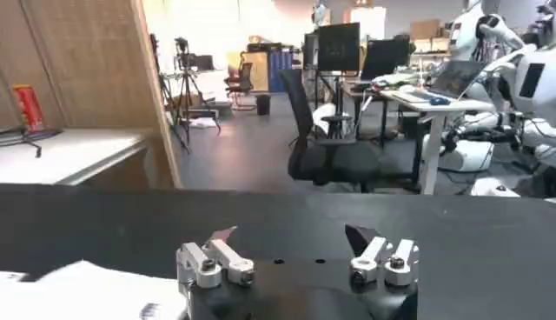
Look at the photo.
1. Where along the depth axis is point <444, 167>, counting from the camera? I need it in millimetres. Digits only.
2520
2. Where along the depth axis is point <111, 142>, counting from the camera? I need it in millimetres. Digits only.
1189
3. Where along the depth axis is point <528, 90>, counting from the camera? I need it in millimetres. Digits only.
1406
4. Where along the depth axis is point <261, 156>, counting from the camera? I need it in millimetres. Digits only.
3438
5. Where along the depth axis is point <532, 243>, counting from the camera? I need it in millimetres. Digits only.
423
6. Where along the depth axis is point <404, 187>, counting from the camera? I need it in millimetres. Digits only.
2300
